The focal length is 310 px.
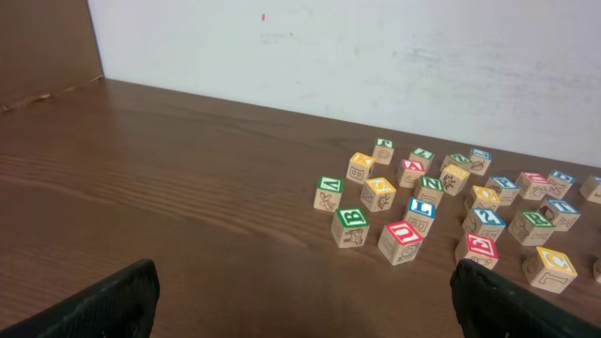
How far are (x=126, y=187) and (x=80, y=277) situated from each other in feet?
0.427

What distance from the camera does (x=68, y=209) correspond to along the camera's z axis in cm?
32.5

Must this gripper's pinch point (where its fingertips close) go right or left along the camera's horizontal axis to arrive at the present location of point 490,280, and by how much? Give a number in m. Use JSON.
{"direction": "right", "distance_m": 0.049}

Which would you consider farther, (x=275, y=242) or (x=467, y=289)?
(x=275, y=242)

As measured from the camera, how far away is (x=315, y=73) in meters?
0.582

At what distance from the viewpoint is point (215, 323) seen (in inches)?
9.55

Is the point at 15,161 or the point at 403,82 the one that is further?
the point at 403,82

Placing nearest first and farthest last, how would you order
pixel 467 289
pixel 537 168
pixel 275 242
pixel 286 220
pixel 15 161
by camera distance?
pixel 467 289, pixel 275 242, pixel 286 220, pixel 15 161, pixel 537 168

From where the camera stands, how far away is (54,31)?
541mm

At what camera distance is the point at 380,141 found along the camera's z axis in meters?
0.488

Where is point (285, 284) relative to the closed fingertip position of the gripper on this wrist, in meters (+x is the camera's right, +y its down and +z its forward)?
(-0.015, 0.072, 0.185)

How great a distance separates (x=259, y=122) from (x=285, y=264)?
0.328 meters

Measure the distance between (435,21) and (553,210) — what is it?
13.25 inches

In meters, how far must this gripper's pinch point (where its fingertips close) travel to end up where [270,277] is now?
0.204

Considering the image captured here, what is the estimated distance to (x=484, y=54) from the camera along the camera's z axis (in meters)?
0.515

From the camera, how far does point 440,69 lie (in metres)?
0.539

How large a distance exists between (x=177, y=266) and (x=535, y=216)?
0.409m

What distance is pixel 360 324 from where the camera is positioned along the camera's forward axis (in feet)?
0.844

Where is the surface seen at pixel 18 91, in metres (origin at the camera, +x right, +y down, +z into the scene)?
(-0.473, -0.130, 0.502)

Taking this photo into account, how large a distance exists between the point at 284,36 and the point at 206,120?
0.210 metres

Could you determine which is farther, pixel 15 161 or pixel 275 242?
pixel 15 161

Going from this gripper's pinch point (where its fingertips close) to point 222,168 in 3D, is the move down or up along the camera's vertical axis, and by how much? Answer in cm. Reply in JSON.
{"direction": "up", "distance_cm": 3.5}

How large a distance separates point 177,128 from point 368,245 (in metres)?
0.366

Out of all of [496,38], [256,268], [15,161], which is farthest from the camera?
[496,38]

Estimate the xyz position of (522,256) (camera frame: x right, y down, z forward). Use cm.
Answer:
(25.3, 10.0, 34.8)

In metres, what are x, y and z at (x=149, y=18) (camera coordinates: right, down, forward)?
(-0.296, -0.292, 0.584)

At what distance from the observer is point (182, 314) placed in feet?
0.804
